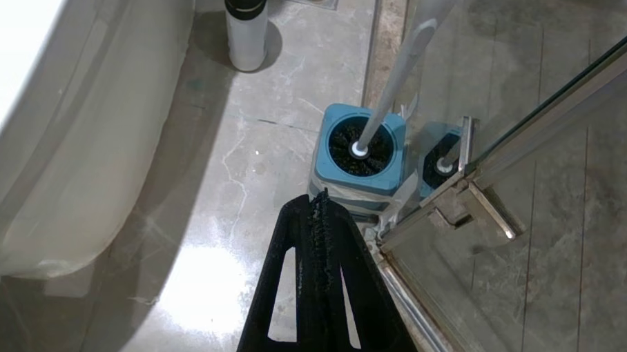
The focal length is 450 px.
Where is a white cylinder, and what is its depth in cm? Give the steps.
Location: (242, 22)
Endpoints: (227, 27), (266, 27)
Size in the image = 266 - 227 = 39 px
Physical size ~ 5.8 cm
Depth = focal length * physical size / size in the image = 450 * 5.8 / 39 = 66.9 cm
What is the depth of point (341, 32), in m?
0.778
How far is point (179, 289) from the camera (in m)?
0.654
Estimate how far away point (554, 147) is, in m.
0.266
